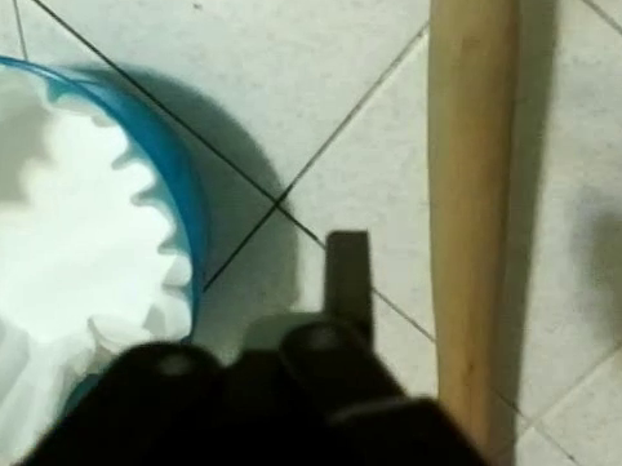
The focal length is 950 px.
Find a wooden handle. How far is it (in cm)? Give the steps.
Position in the image: (471, 13)
Opposite edges: (429, 177), (509, 179)
Size in pixels = sqrt((509 - 429)^2 + (179 - 177)^2) = 80 px
True size: about 2.3 cm
Distance from the camera = focal length * true size / size in pixels = 950 * 2.3 / 80 = 27.3 cm
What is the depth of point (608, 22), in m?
0.27
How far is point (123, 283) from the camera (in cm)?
31.5
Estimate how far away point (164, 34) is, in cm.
29.1
